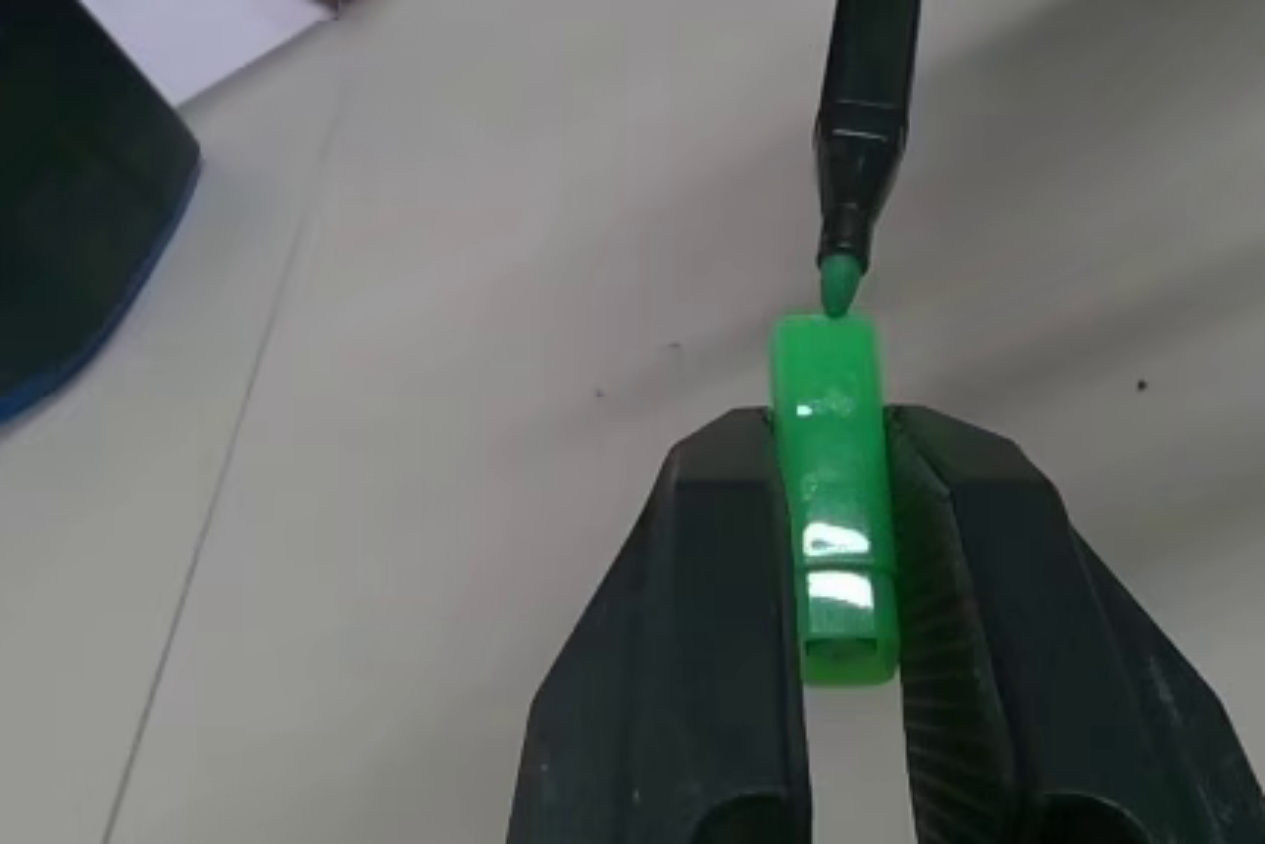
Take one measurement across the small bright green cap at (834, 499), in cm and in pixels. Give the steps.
True size ~ 3.1 cm
Opposite edges: (820, 316), (849, 683)
Size in the image = sqrt((849 - 820)**2 + (683 - 316)**2) = 368 px
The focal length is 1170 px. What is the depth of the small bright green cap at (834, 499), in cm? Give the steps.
Depth = focal length * true size / size in the image = 1170 * 3.1 / 368 = 9.9 cm
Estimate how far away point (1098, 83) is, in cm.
24.7
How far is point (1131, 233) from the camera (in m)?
0.210
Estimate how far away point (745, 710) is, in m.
0.063
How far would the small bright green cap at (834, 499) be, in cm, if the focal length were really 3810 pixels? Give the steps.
Depth = focal length * true size / size in the image = 3810 * 3.1 / 368 = 32.1 cm
